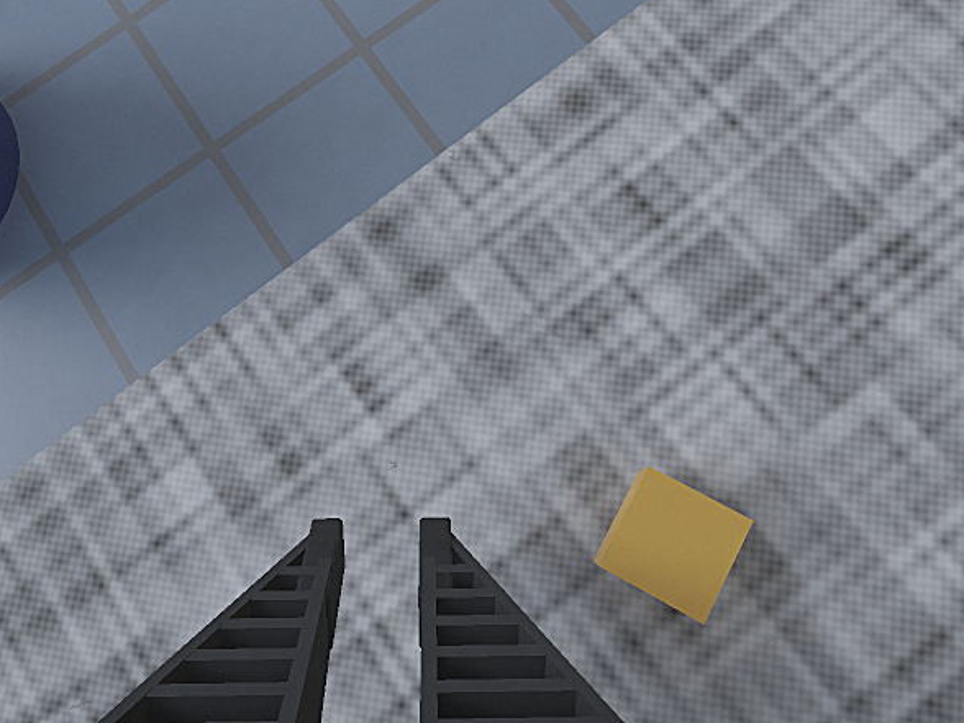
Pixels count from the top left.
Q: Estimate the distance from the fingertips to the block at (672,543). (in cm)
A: 5.6 cm
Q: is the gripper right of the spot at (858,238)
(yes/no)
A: no
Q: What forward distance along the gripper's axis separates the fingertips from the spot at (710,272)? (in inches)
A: 2.0 in
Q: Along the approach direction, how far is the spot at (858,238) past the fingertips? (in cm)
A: 5.1 cm
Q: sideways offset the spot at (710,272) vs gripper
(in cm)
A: right: 7.5 cm
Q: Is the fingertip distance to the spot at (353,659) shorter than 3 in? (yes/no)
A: yes
